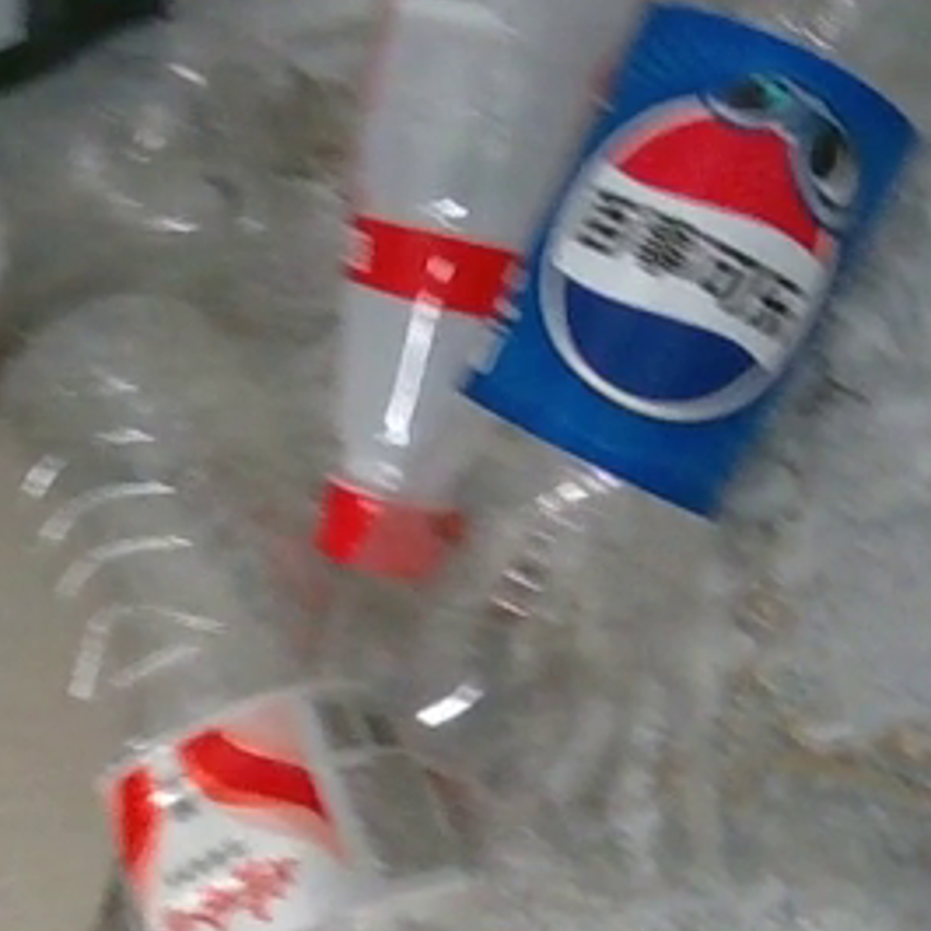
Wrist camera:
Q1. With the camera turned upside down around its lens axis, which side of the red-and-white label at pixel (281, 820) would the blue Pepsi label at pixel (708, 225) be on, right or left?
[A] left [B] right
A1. A

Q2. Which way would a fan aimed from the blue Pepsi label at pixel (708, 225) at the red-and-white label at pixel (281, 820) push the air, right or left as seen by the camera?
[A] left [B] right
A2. A

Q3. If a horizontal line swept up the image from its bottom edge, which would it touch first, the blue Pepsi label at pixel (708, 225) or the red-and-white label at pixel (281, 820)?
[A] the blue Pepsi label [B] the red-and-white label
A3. B

